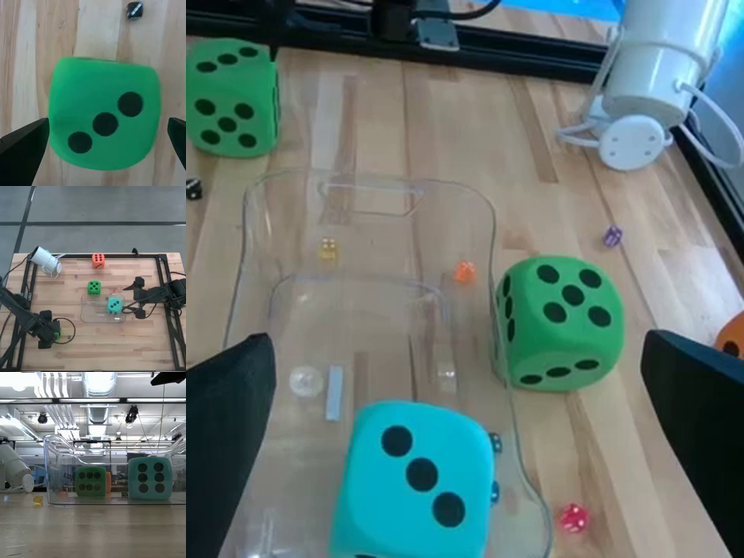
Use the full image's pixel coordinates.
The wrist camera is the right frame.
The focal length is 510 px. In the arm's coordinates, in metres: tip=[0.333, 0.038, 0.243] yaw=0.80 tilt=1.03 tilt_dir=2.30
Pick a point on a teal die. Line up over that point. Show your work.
Teal die: at (414, 481)
Going straight down, the gripper lands at: (403, 535)
Gap right in the picture ≈ 0.006 m
Gap up in the picture ≈ 0.025 m
Picture right, in the arm's axes = (cos(yaw), sin(yaw)) = (cos(0.80), sin(0.80)) = (0.697, 0.717)
Picture up, in the arm's axes = (-sin(yaw), cos(yaw)) = (-0.717, 0.697)
Move = gap right × picture right + gap up × picture up = 0.006 × (0.697, 0.717) + 0.025 × (-0.717, 0.697) = (-0.014, 0.022) m
Goal = tip + move = (0.333, 0.038) + (-0.014, 0.022) = (0.319, 0.060) m
Length of the move = √((-0.014)² + 0.022²) = 0.026 m
Lined up before moving (within 0.02 m)? 0.026 ≥ 0.02, so no
